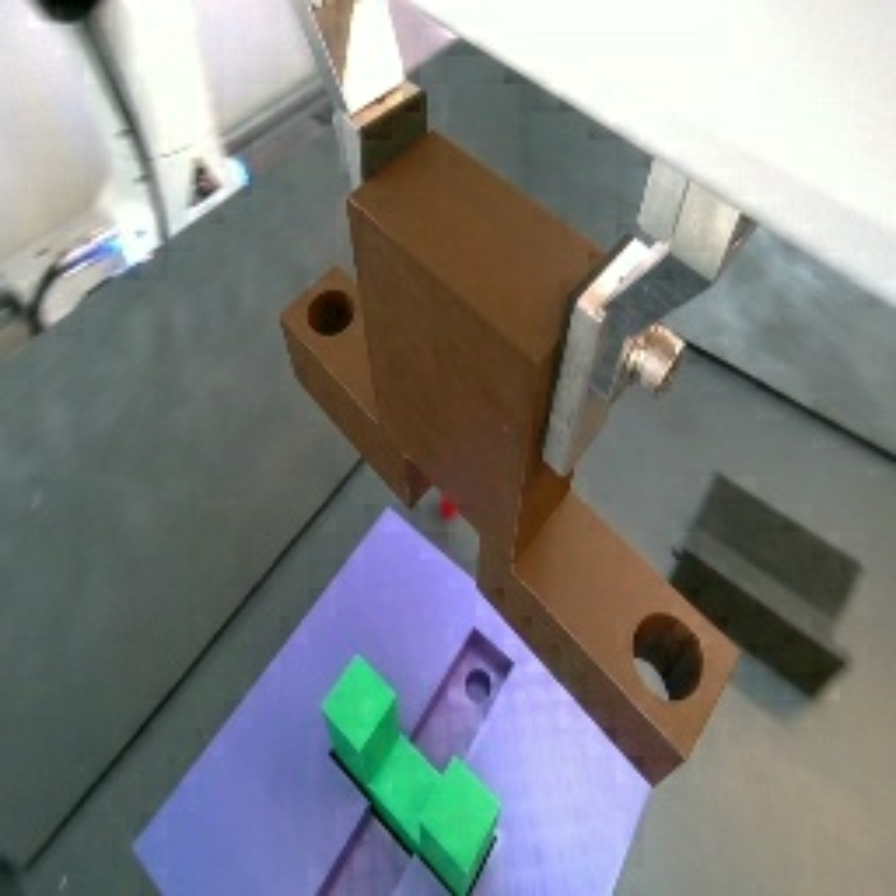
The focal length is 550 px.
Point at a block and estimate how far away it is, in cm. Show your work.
Position in the image: (358, 712)
Opposite edges: (329, 690), (391, 752)
Size in the image = √((391 − 329)² + (752 − 690)²) = 88 px
Real size ≈ 5.1 cm
Distance from the camera = focal length × real size / size in the image = 550 × 5.1 / 88 = 31.9 cm
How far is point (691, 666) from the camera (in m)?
0.18
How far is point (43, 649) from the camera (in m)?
0.36
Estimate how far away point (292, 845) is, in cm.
31.6
